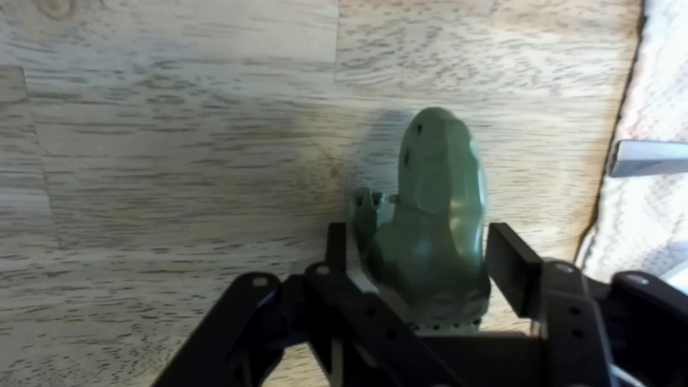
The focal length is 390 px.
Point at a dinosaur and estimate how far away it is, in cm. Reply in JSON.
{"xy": [436, 188], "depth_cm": 13.1}
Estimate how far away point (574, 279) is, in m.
0.117
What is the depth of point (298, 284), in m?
0.123
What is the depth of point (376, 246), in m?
0.147
